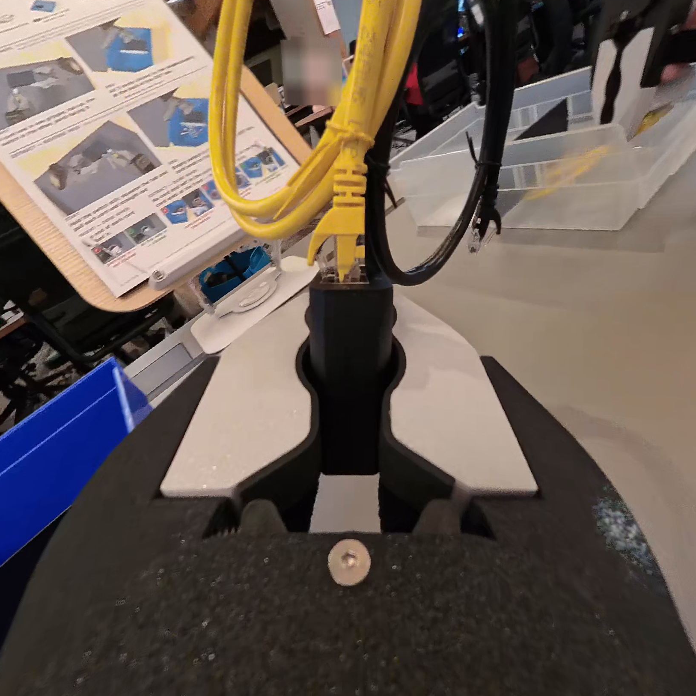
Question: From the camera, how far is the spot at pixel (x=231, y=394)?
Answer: 8.3 centimetres

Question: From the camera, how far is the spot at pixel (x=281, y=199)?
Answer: 9.3 centimetres

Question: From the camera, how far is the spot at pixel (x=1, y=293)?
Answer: 133.7 centimetres

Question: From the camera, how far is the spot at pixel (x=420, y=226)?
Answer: 50.6 centimetres

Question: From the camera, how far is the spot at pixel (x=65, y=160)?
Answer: 39.3 centimetres

